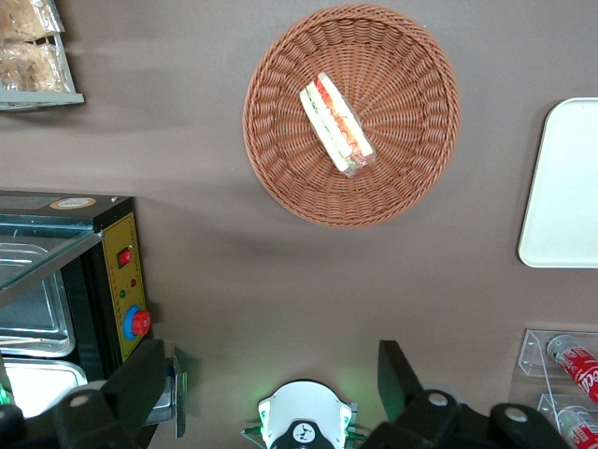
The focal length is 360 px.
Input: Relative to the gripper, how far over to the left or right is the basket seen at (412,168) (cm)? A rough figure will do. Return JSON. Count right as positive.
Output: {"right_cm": 18}
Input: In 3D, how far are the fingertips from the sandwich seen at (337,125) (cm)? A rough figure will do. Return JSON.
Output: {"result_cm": 35}
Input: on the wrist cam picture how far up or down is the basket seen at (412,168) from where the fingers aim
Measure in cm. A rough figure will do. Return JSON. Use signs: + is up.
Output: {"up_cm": 8}
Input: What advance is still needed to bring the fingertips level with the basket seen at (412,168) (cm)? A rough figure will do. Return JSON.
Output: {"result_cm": 39}
